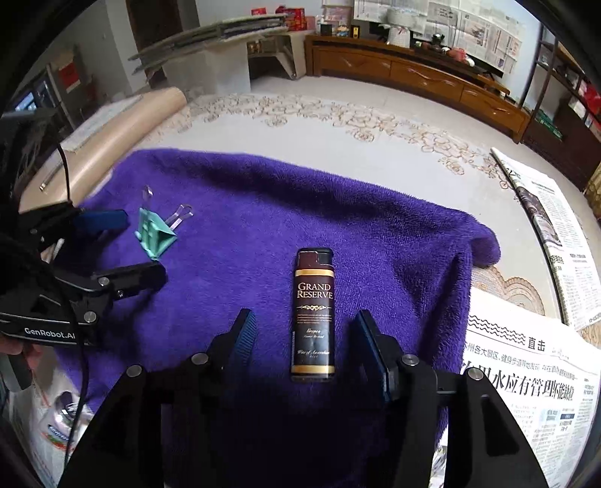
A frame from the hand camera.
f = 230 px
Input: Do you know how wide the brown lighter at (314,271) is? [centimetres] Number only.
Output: 2.2
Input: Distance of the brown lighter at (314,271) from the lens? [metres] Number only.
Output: 0.136
